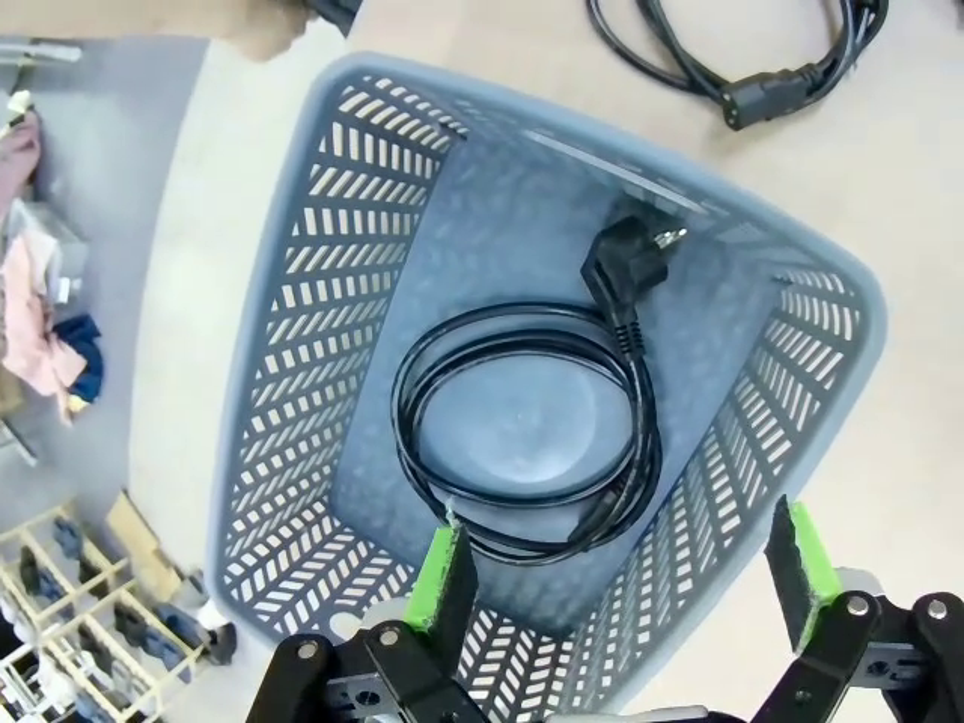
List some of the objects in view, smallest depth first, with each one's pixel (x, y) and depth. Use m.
black power cable: [747, 101]; 0.209 m
black power cable: [624, 262]; 0.248 m
blue plastic basket: [410, 198]; 0.286 m
clear plastic container: [64, 274]; 1.627 m
pink cloth: [38, 356]; 1.674 m
dark blue cloth: [80, 332]; 1.755 m
dark blue cloth: [157, 645]; 1.899 m
cardboard piece: [151, 568]; 1.955 m
dark blue cloth: [176, 621]; 1.994 m
dark blue cloth: [68, 535]; 2.035 m

